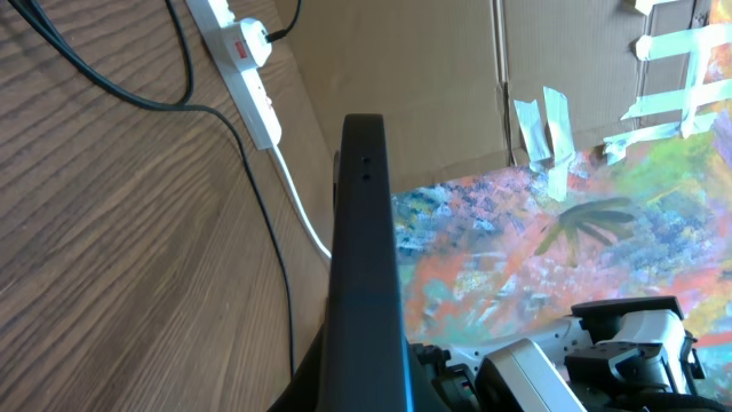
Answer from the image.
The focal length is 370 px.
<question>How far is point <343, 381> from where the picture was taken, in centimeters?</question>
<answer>Its depth is about 6 centimeters.</answer>
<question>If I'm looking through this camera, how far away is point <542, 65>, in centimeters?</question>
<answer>About 82 centimeters from the camera.</answer>
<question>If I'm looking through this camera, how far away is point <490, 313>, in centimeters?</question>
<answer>It's roughly 124 centimeters from the lens.</answer>
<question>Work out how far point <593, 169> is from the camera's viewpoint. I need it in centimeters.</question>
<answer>Roughly 97 centimeters.</answer>
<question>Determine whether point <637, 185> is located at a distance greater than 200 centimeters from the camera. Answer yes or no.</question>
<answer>No.</answer>
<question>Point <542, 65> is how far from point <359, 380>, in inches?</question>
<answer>That's roughly 36 inches.</answer>
